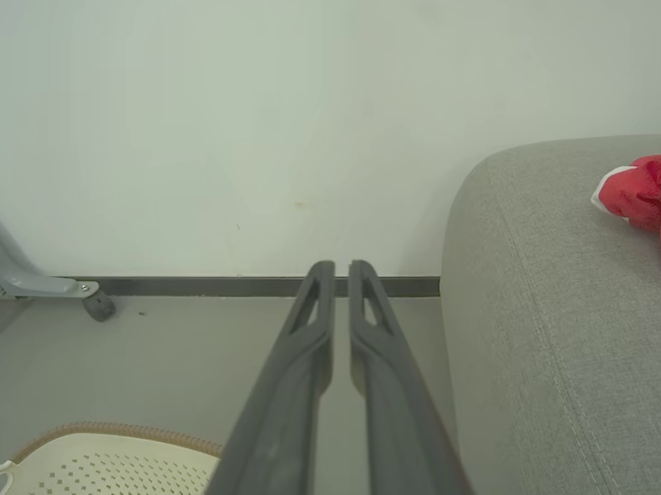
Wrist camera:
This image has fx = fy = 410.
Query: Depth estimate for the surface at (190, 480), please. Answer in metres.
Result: 0.478 m
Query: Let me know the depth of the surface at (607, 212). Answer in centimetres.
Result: 34.0 cm
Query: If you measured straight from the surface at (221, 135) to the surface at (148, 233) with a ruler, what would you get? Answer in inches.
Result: 10.9 in
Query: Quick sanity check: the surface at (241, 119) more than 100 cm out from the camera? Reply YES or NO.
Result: NO
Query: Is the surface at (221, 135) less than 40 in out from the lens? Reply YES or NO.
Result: YES
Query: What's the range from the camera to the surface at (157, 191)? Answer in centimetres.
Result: 75.2 cm
